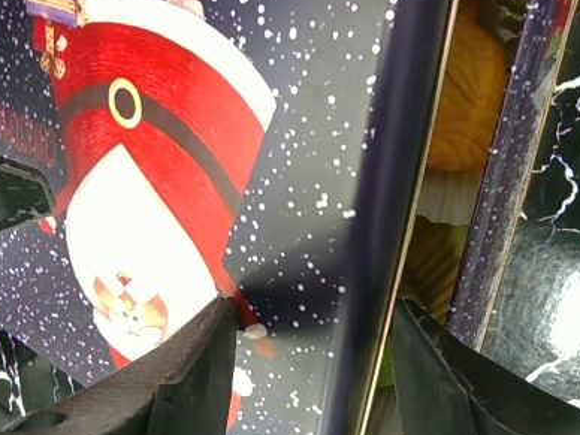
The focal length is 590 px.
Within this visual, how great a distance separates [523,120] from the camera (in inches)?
4.84

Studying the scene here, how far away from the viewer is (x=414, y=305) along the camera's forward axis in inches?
5.24

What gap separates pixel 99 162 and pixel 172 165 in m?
0.031

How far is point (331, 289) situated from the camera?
0.422ft

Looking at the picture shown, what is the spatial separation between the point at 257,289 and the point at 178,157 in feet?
0.126

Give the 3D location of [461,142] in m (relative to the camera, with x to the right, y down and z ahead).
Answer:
(0.037, -0.016, 0.124)

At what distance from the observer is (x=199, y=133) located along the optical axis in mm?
142

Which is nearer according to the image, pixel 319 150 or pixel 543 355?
pixel 319 150

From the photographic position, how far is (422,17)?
104 millimetres

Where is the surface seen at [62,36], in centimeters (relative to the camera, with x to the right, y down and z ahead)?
(-6.3, -5.0, 16.6)

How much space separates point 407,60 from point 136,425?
7.6cm

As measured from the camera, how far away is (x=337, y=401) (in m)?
0.139

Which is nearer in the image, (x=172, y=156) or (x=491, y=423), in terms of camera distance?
(x=491, y=423)

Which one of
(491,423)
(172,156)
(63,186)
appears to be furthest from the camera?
(63,186)

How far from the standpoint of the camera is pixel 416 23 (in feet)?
0.343

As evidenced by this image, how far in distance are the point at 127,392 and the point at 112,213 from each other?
9.2 cm

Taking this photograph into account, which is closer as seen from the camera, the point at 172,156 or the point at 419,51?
the point at 419,51

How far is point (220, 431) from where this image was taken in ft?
0.402

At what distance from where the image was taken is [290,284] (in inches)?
5.35

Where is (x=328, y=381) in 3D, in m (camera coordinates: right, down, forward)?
(0.009, 0.039, 0.137)

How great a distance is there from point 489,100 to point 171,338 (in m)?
0.081

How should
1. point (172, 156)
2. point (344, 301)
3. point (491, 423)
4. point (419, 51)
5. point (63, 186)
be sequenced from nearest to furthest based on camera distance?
1. point (491, 423)
2. point (419, 51)
3. point (344, 301)
4. point (172, 156)
5. point (63, 186)

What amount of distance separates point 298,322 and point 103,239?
0.072 meters
